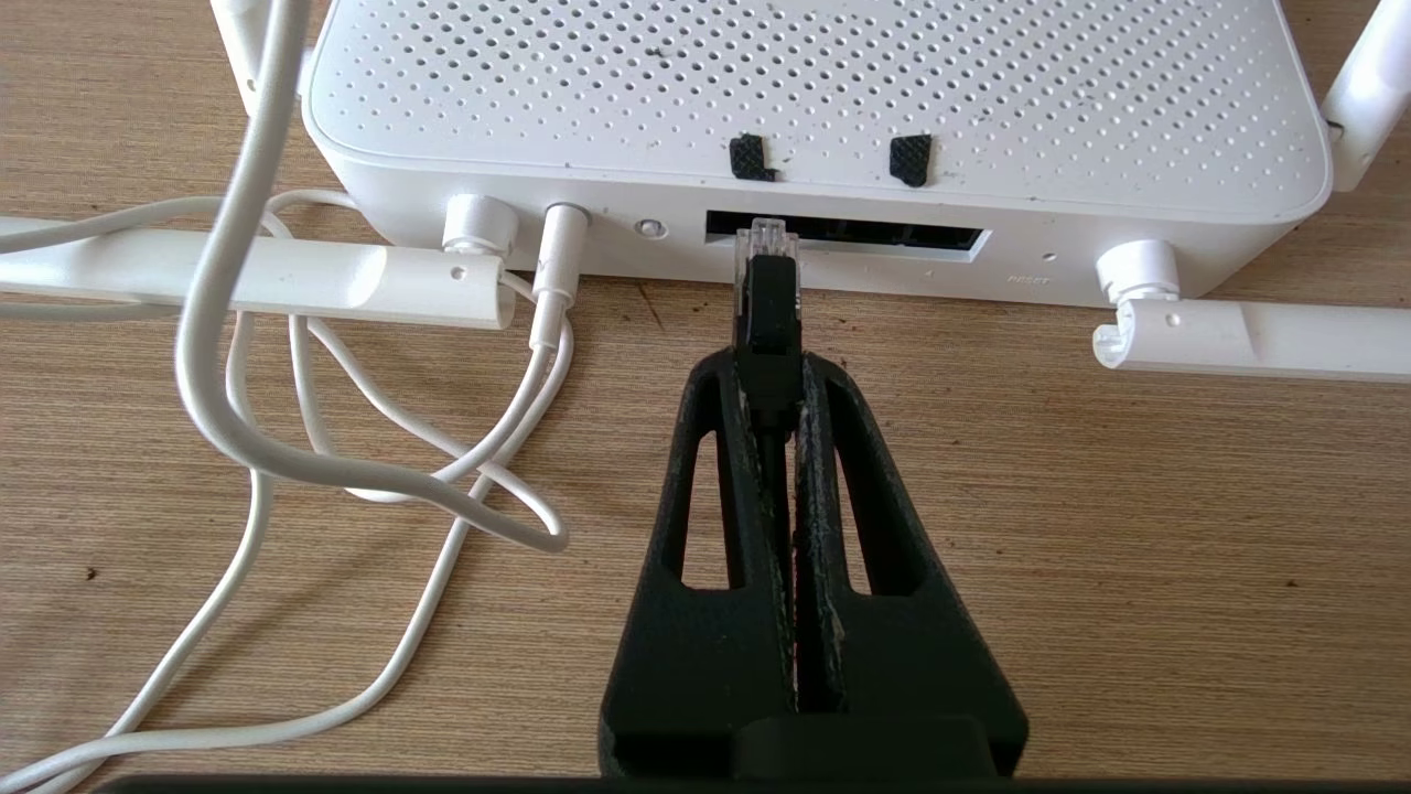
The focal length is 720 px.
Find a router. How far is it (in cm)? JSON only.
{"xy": [816, 110], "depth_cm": 14.3}
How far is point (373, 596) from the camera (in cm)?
14.1
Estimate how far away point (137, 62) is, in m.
0.188
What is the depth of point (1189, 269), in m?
0.153
